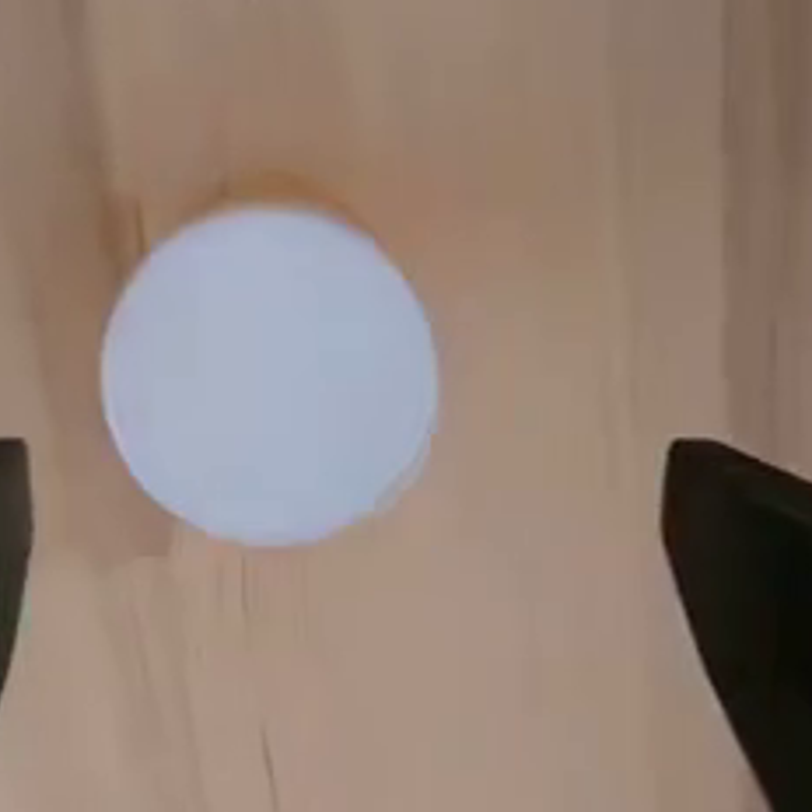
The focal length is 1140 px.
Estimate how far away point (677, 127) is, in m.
0.207
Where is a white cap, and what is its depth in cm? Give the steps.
Location: (267, 362)
Endpoints: (269, 208), (269, 544)
Apparent span = 544 - 208 = 336 px
Real span ≈ 4.6 cm
Distance from the camera = focal length × real span / apparent span = 1140 × 4.6 / 336 = 15.6 cm
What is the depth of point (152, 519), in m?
0.227
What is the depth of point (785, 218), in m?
0.210
